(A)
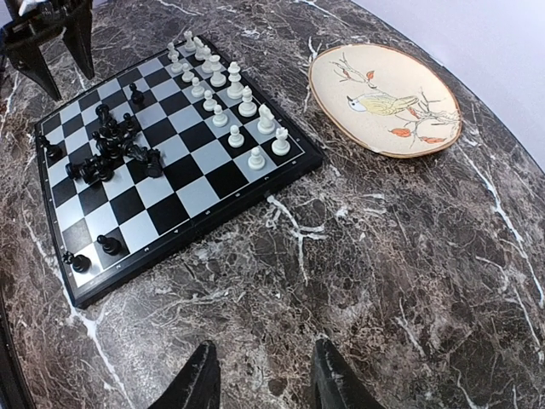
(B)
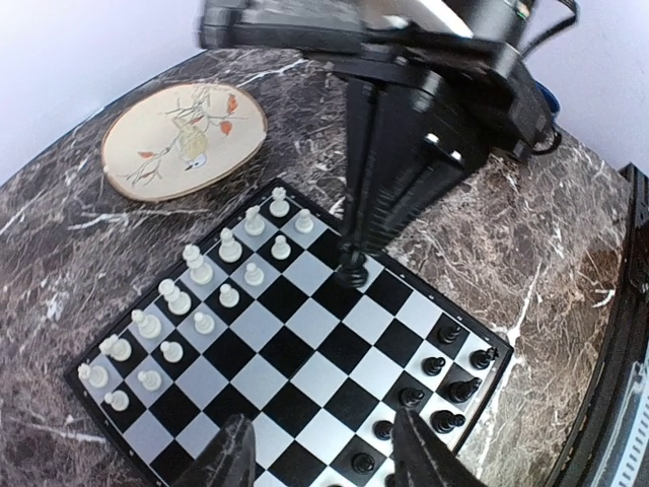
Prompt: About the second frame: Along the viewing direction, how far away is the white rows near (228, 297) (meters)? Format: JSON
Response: {"answer_m": 0.268}

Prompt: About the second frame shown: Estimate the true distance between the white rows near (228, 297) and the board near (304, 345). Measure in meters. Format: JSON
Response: {"answer_m": 0.070}

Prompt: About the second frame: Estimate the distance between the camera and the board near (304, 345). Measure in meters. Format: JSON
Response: {"answer_m": 0.263}

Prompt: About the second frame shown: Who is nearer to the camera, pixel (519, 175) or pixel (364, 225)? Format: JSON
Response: {"answer": "pixel (364, 225)"}

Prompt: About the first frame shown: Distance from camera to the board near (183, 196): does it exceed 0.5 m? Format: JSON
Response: {"answer": false}

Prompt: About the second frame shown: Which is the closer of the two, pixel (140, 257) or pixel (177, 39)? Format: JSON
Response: {"answer": "pixel (140, 257)"}

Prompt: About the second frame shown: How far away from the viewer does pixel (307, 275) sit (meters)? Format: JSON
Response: {"answer_m": 0.294}

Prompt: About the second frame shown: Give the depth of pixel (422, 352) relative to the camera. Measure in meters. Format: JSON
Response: {"answer_m": 0.264}

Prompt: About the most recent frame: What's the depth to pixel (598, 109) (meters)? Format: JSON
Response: {"answer_m": 0.453}

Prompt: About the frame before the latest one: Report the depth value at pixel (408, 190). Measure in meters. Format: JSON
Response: {"answer_m": 0.286}

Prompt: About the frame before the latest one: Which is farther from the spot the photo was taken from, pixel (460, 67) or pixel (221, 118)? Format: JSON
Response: {"answer": "pixel (460, 67)"}

